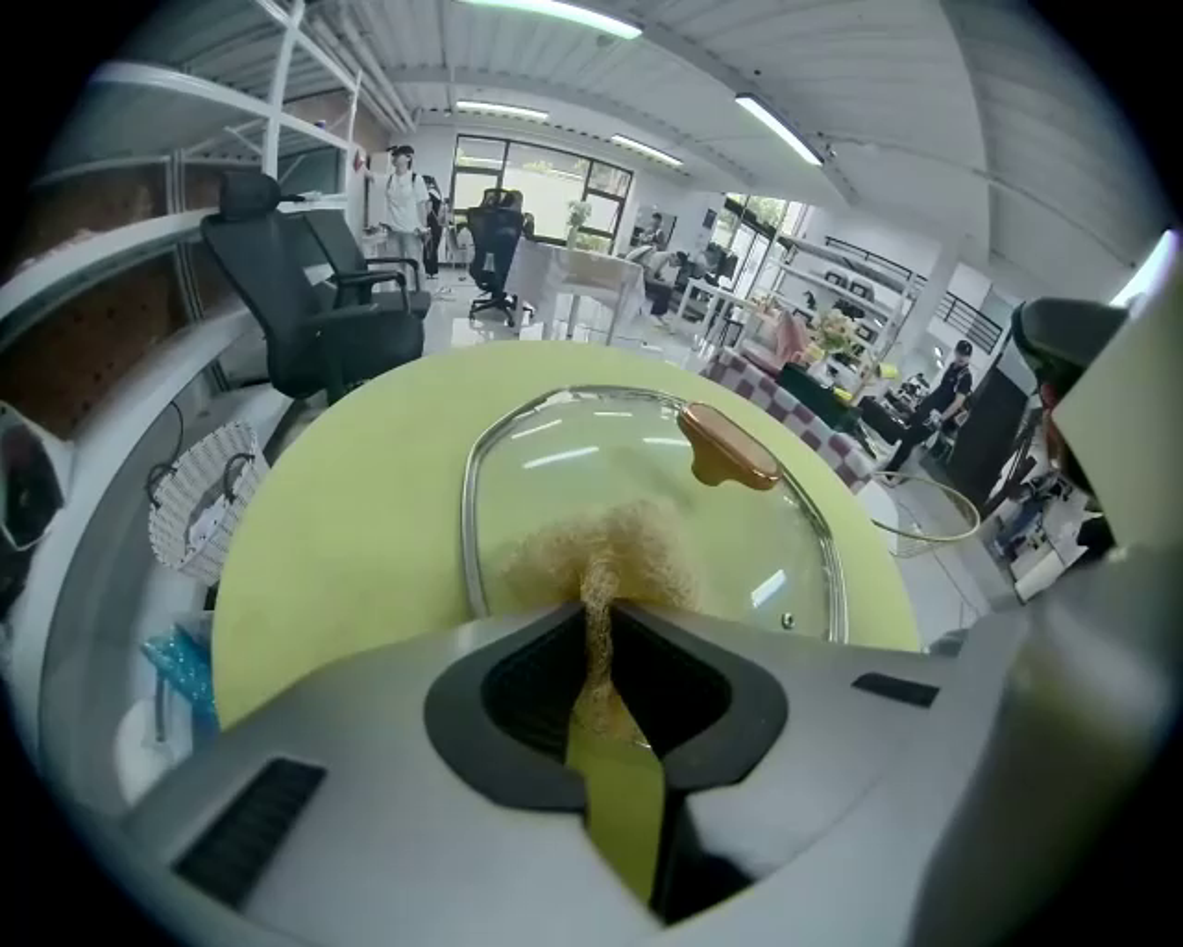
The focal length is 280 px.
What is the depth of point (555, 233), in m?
4.042
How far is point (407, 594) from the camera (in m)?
0.116
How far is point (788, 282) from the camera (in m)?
3.411
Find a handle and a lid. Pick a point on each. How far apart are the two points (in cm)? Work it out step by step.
Handle: at (729, 452), depth: about 14.8 cm
Lid: at (651, 485), depth: about 21.4 cm
Offset across the image: about 3.9 cm
Depth offset = 21.4 - 14.8 = 6.6 cm
Straight-line distance = sqrt(offset across the image^2 + depth offset^2) = sqrt(3.9^2 + 6.6^2) = 7.7 cm
